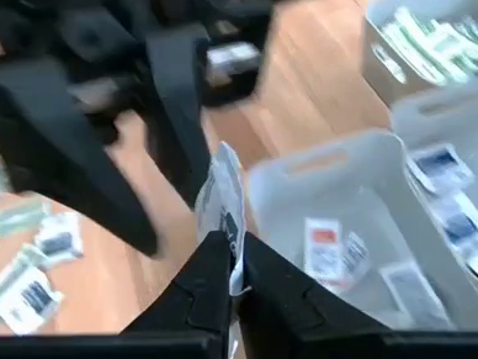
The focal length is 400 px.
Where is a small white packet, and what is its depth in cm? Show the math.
Location: (418, 301)
Edges: (400, 309), (431, 289)
Span in the image = √((431 − 400)² + (309 − 289)²) = 37 px
Actual span ≈ 3.1 cm
Depth = focal length × actual span ÷ span in the image = 400 × 3.1 ÷ 37 = 33.5 cm
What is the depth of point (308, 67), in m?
0.501
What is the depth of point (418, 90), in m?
0.377
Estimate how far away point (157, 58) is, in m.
0.154
